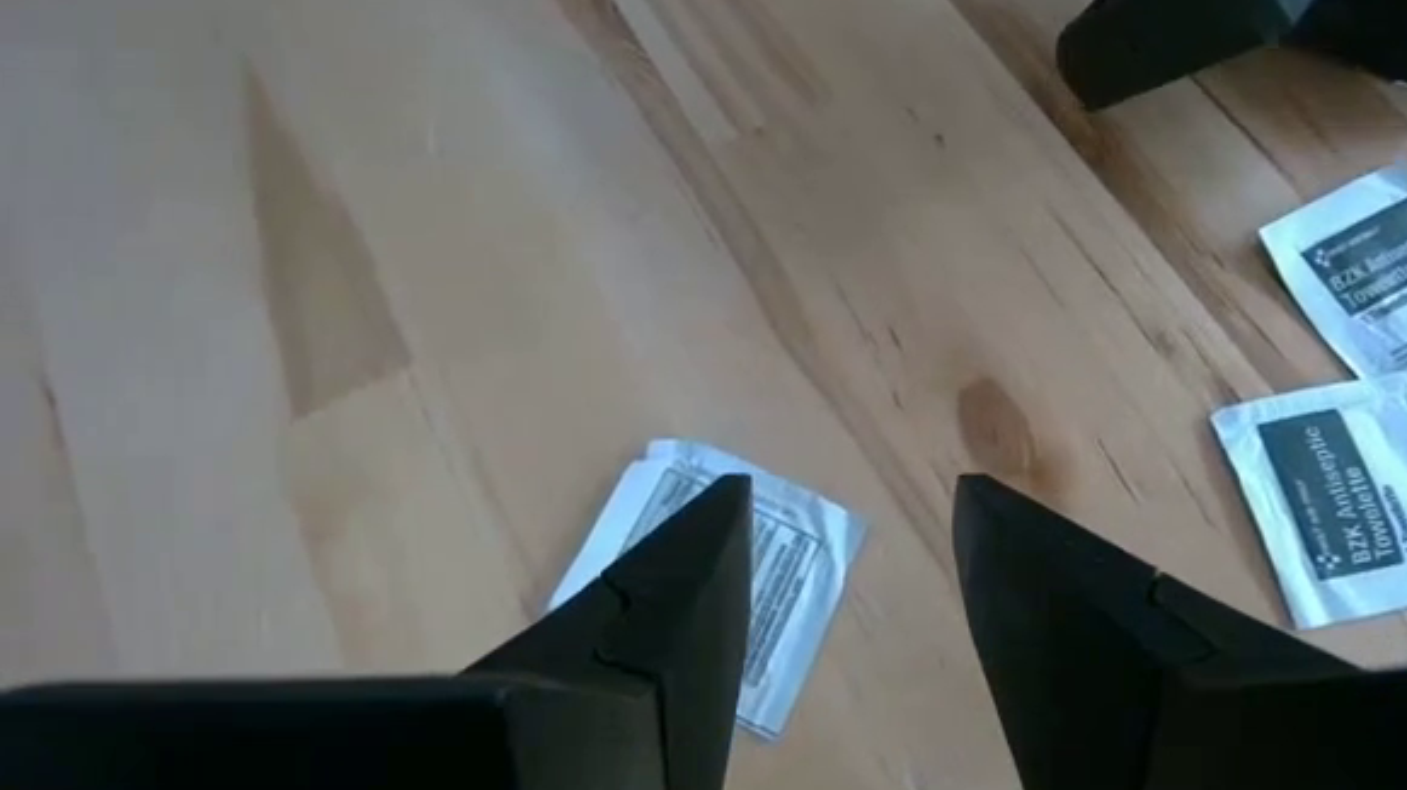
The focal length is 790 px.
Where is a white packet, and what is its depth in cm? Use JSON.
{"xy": [1364, 476], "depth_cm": 17.9}
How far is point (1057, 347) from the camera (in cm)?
19.3
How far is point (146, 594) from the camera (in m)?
0.175
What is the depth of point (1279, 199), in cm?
20.7
